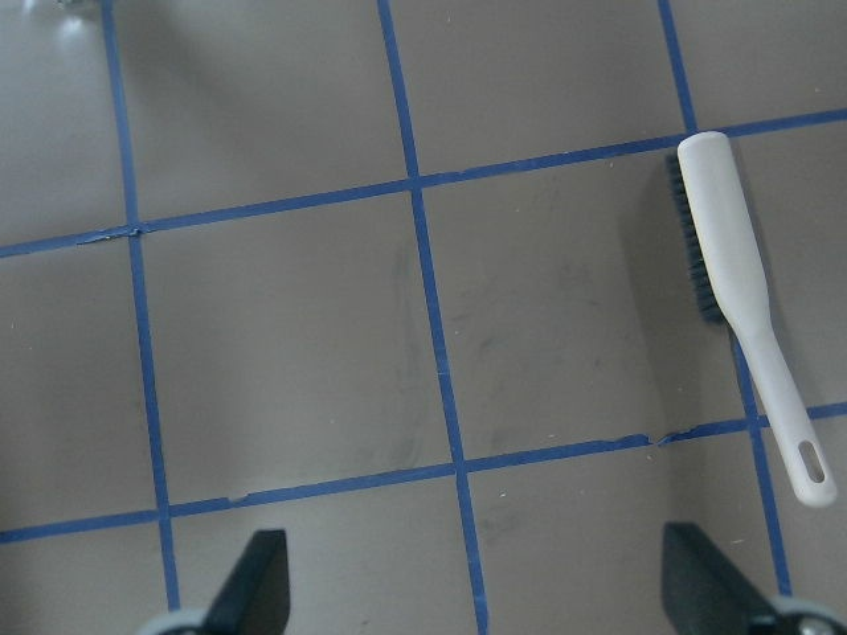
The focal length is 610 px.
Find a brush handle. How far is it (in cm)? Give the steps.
Position in the image: (803, 459)
Opposite edges: (758, 332), (821, 506)
Span in the image = √((821 − 758)² + (506 − 332)²) = 185 px
Real span ≈ 12.4 cm
Distance from the camera = focal length × real span ÷ span in the image = 610 × 12.4 ÷ 185 = 40.9 cm
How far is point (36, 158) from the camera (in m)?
0.530
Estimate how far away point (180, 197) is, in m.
0.523
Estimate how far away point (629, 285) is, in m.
0.505
